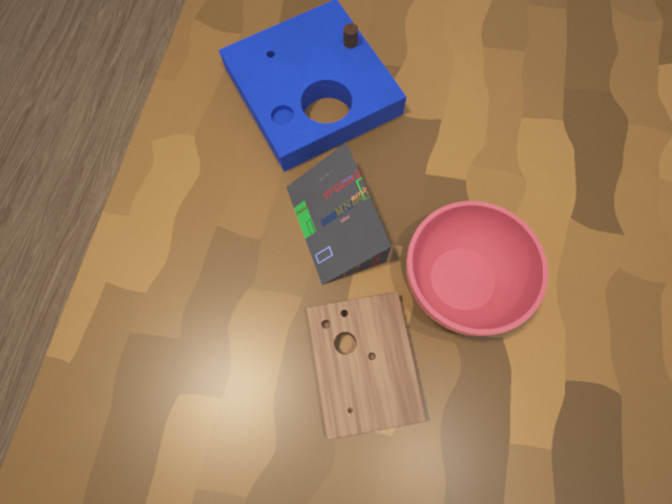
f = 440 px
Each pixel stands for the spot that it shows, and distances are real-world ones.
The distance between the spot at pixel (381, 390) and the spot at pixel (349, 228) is 0.14 meters.
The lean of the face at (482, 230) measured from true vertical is 36 deg.
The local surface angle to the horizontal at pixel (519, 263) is 59 deg.
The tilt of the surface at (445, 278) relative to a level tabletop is 0 deg.
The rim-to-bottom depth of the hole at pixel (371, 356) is 0.01 meters.
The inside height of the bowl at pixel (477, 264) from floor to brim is 0.04 meters.
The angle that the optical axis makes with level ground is 72 deg.
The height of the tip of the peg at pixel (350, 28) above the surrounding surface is 0.02 meters.
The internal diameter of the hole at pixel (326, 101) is 0.05 meters.
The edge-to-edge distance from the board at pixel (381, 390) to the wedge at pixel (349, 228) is 0.02 meters.
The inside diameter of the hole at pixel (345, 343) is 0.02 meters.
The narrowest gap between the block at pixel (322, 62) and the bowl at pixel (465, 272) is 0.12 meters.
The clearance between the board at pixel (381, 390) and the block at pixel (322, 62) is 0.14 meters.
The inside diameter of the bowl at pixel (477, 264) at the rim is 0.10 meters.
